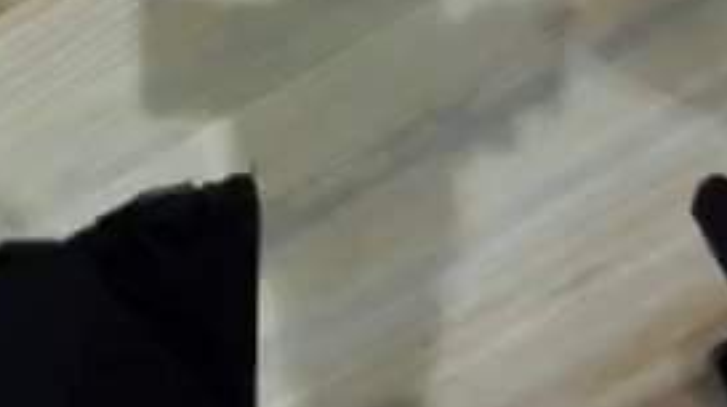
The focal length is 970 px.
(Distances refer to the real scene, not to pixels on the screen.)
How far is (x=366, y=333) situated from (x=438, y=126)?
10.9 centimetres

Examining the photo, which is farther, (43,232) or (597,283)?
(597,283)

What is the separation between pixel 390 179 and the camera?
18.41 inches

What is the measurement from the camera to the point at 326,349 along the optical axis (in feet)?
1.599

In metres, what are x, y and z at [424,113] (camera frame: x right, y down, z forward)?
(0.028, -0.043, 0.461)

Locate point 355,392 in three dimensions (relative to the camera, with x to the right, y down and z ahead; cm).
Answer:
(-0.5, 9.4, 49.7)

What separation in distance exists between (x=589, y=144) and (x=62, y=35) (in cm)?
25.4

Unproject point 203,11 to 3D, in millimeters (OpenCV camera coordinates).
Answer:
(-73, -87, 431)

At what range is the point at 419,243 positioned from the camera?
1.573 ft

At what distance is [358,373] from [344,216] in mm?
82

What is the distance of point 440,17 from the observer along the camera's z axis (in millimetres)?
449

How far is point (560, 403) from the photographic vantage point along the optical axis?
1.693ft

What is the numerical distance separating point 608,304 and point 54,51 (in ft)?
0.974

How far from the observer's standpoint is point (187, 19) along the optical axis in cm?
43.1

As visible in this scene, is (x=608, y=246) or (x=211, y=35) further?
(x=608, y=246)

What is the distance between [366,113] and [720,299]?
20.5 centimetres

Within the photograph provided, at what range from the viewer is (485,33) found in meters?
0.455

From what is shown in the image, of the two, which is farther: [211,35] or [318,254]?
[318,254]

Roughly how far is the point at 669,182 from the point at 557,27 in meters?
0.096

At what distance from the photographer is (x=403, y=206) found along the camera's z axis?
0.472 metres

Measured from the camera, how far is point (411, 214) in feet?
1.556
